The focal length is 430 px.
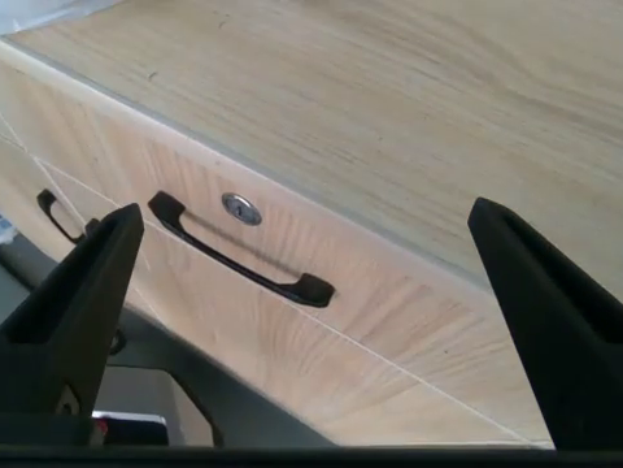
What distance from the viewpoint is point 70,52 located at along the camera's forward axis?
190 mm

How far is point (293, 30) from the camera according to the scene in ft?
0.73

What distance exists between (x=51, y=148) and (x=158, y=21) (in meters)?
0.12

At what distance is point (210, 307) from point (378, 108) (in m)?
0.28

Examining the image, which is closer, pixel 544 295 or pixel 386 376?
pixel 544 295

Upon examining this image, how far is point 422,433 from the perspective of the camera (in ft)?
1.34

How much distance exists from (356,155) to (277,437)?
949 mm

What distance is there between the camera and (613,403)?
73 mm

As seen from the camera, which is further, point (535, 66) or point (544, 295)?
point (535, 66)

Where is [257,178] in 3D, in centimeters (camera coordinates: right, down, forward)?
(-2.3, -2.3, 17.9)

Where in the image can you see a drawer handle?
(240,265)

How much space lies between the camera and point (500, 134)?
8.45 inches

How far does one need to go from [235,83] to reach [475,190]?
0.399 feet

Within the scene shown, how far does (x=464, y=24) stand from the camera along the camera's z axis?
0.25m

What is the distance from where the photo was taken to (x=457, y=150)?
0.20 m

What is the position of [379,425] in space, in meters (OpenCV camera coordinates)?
(0.076, 0.217, 0.479)

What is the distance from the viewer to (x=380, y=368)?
304mm

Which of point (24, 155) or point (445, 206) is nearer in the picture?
point (445, 206)
